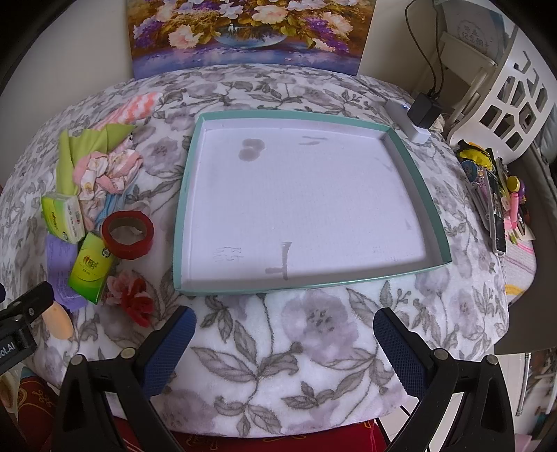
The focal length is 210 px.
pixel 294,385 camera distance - 15.5 centimetres
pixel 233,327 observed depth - 17.1 centimetres
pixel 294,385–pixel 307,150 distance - 26.5 centimetres
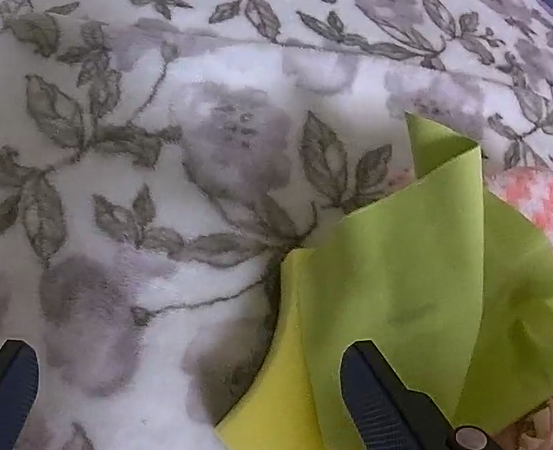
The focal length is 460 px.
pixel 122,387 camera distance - 17.5 centimetres
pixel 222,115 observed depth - 23.0 centimetres
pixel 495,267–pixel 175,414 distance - 14.0 centimetres
